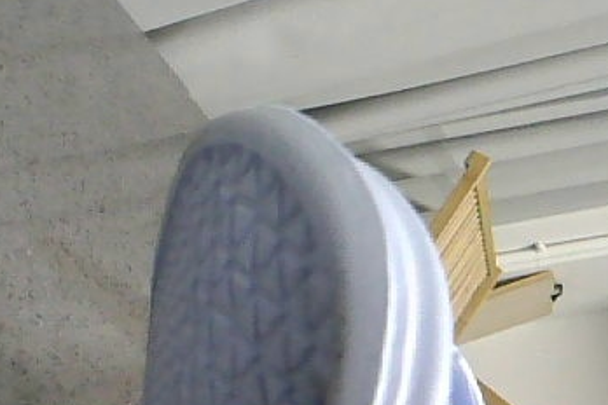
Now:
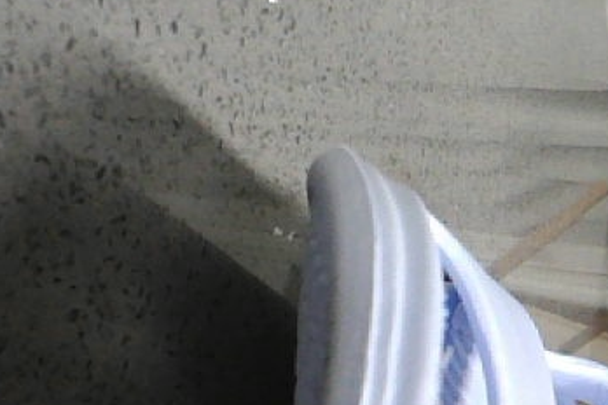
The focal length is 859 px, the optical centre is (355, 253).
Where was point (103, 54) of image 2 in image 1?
out of view
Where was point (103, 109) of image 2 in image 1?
out of view
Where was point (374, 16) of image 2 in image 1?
out of view
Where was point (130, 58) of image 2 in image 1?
out of view
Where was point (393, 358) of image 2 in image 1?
moved
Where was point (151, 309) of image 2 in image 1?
out of view
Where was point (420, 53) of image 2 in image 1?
out of view
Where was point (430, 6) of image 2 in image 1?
out of view
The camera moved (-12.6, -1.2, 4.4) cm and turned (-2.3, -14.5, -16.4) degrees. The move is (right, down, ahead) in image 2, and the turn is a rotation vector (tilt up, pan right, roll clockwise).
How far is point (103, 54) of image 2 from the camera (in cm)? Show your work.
Match in image 1: out of view, so can't triangulate
Depth ≈ 16.8 cm
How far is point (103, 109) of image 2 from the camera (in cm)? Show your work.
Match in image 1: out of view, so can't triangulate
Depth ≈ 16.9 cm
